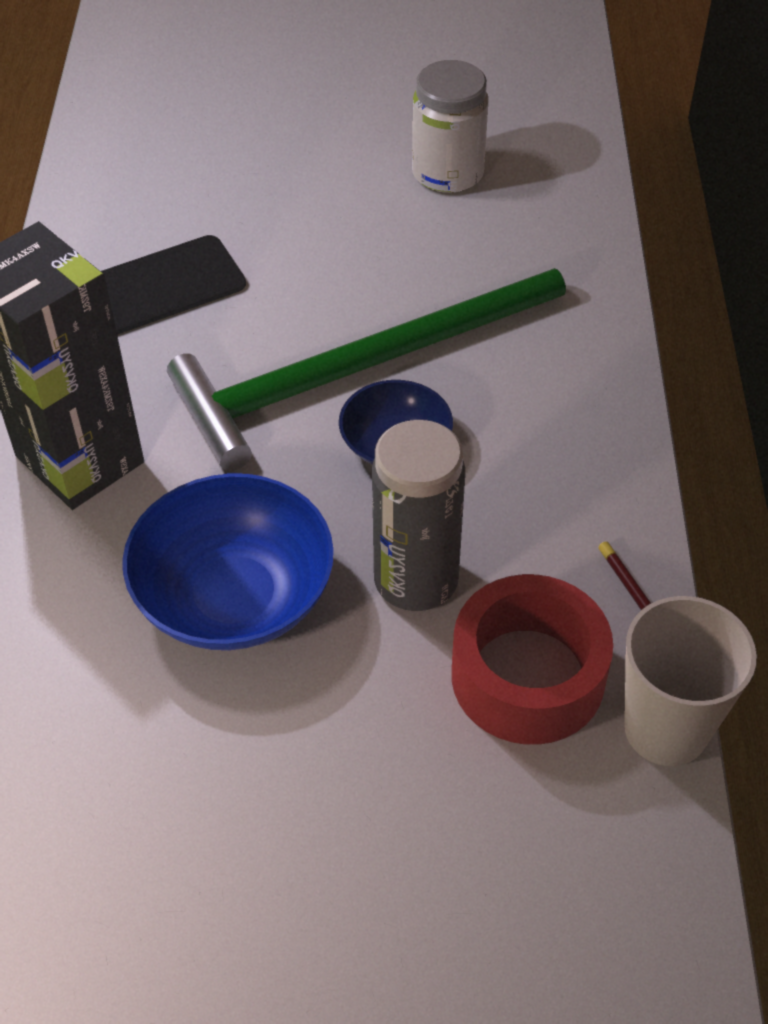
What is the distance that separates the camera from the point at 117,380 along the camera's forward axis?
101.1 cm

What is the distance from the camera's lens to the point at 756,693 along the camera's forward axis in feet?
6.090

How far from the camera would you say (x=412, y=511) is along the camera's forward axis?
90.8 centimetres

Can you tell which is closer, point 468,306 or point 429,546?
point 429,546

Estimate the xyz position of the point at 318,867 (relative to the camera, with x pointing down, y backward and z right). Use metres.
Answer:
(0.224, -0.885, -0.041)

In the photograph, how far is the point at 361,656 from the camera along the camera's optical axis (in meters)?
0.981

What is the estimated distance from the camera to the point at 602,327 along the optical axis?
1.181 m

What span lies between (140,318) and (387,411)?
232 mm

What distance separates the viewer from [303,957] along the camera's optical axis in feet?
2.788

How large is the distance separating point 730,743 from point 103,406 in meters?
1.093

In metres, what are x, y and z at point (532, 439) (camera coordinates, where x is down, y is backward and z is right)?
(-0.057, -1.104, 0.117)

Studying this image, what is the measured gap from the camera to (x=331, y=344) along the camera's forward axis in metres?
1.170

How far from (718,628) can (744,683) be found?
53mm

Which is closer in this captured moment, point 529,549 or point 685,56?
point 529,549

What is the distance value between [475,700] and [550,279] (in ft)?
1.369

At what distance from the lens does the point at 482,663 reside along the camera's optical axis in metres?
0.921

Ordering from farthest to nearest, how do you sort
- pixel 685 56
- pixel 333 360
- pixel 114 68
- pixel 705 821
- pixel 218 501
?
pixel 685 56 > pixel 114 68 > pixel 333 360 > pixel 218 501 > pixel 705 821
